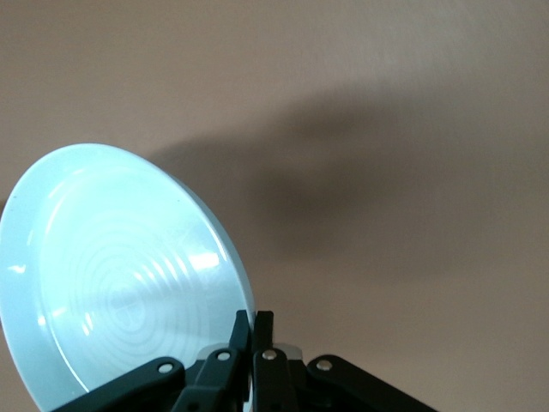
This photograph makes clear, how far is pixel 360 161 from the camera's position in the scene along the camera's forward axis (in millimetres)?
298

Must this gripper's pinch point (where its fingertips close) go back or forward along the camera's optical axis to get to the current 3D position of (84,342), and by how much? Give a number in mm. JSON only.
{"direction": "forward", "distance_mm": 41}

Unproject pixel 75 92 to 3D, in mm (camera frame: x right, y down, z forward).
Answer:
(-210, -120, 342)

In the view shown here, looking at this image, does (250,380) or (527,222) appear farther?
(527,222)

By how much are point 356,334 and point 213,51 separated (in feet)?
1.043

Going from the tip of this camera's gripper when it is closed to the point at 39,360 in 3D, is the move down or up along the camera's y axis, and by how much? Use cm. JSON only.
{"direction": "down", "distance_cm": 3.4}

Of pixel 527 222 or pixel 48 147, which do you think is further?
pixel 48 147

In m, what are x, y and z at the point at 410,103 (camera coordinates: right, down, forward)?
(0.110, -0.086, 0.272)

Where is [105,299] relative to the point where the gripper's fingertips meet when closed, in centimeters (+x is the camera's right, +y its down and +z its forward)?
(-9.1, -0.5, 3.2)

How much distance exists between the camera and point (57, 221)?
196mm

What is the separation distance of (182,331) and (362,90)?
22.9 centimetres

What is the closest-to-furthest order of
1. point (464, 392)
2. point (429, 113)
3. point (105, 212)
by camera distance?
point (105, 212) → point (429, 113) → point (464, 392)

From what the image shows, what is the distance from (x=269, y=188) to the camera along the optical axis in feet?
1.072

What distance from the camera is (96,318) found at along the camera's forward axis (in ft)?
0.658

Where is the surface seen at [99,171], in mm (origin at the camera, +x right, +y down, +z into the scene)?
(-96, -19, 178)

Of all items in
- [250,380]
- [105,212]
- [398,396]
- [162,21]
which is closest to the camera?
[398,396]

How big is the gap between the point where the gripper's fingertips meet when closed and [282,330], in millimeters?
232

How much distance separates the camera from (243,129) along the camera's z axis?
0.313 meters

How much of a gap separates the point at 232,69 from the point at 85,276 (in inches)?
8.17

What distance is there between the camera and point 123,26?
0.307 m

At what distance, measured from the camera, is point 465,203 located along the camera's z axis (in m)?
0.288

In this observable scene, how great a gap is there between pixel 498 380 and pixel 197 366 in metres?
0.357

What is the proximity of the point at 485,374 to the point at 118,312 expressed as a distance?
35.7cm

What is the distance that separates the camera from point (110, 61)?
12.67 inches

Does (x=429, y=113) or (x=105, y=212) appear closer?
(x=105, y=212)

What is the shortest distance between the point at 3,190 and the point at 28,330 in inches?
11.56

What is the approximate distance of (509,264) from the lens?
0.296m
